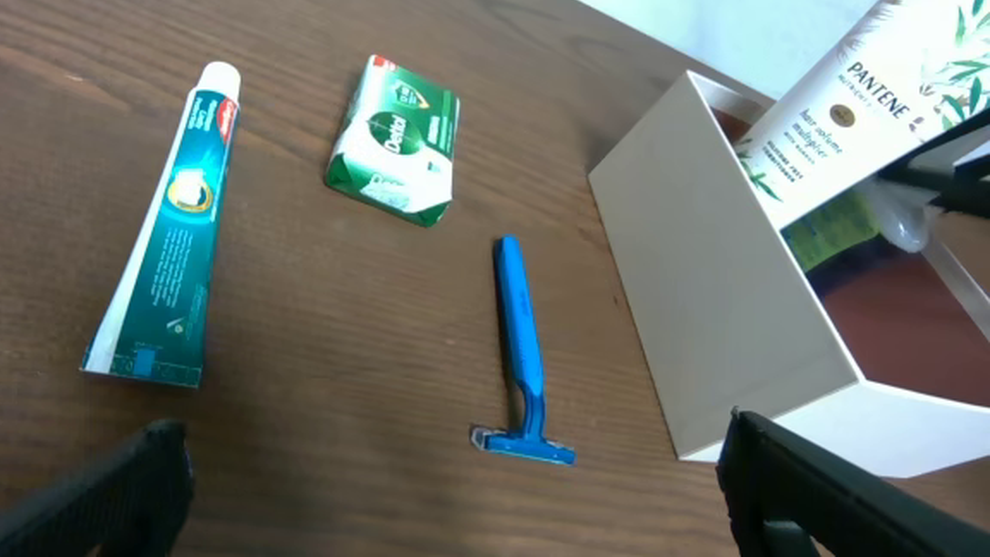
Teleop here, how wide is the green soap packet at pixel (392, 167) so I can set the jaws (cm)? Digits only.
5.4
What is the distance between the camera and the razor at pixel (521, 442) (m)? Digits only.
0.217
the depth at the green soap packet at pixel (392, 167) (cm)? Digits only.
25.4
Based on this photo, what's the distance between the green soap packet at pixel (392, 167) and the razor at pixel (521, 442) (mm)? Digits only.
130
